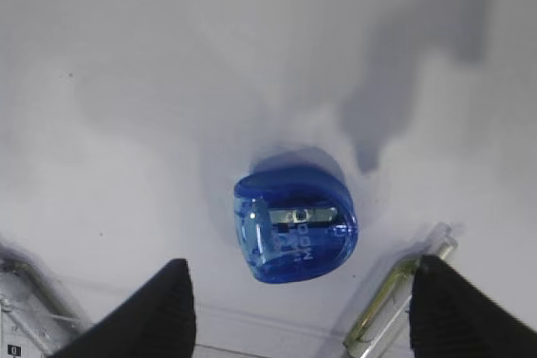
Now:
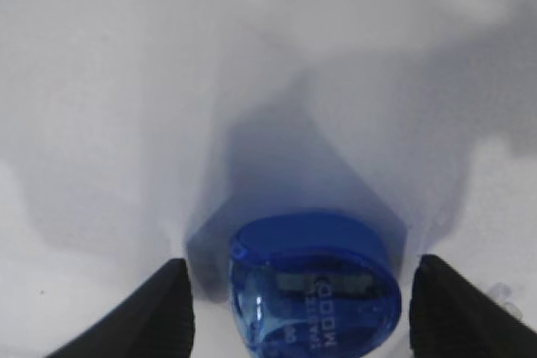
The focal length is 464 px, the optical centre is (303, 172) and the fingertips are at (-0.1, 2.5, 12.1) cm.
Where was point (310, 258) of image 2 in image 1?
[292, 193]
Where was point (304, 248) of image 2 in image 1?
[287, 188]
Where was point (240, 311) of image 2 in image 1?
[244, 240]
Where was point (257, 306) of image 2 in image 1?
[256, 235]
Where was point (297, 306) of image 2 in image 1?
[284, 234]
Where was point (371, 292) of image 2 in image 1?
[336, 220]
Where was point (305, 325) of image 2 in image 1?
[289, 247]
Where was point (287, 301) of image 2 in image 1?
[276, 230]
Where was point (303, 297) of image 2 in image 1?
[288, 228]
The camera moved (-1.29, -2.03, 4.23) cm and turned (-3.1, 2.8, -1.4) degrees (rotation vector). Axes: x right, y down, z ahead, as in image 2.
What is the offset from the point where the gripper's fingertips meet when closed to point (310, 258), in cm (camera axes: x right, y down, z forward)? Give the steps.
In image 1: (292, 193)
Lens distortion: small
Without the rotation = (292, 193) rotated by (3.1, -2.8, 1.4) degrees = (269, 167)
Disparity in y = 167 - 258 = -91 px
Pixels from centre = 167 - 172 = -5 px
Depth = (focal length * move down - pixels from centre * move ahead) / disparity = (464 * (-2.03) - (-5) * 4.23) / (-91) = (-941.92 - (-21.15)) / (-91) = -920.77 / (-91) = 10.1 cm
Right of the camera = (x - centre x) * depth / focal length = (310 - 303) * 10.1 / 464 = 0.2 cm
Down from the camera = (y - centre y) * depth / focal length = (258 - 172) * 10.1 / 464 = 1.9 cm
From the fingertips = (right, down, depth) - fingertips = (0.2, 1.9, 10.1) - (-0.1, 2.5, 12.1) = (0.3, -0.6, -2.0) cm
If I closed now, would that point be between the fingertips? maybe
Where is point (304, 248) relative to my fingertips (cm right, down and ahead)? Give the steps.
In image 1: (287, 188)
Lens distortion: small
Without the rotation = (287, 188) rotated by (3.1, -2.8, 1.4) degrees = (264, 162)
Disparity in y = 162 - 248 = -86 px
Pixels from centre = 162 - 172 = -10 px
Depth = (focal length * move down - pixels from centre * move ahead) / disparity = (464 * (-2.03) - (-10) * 4.23) / (-86) = (-941.92 - (-42.3)) / (-86) = -899.62 / (-86) = 10.5 cm
Right of the camera = (x - centre x) * depth / focal length = (304 - 303) * 10.5 / 464 = 0.0 cm
Down from the camera = (y - centre y) * depth / focal length = (248 - 172) * 10.5 / 464 = 1.7 cm
From the fingertips = (right, down, depth) - fingertips = (0.0, 1.7, 10.5) - (-0.1, 2.5, 12.1) = (0.1, -0.8, -1.6) cm
If I closed now, would that point be between the fingertips? maybe
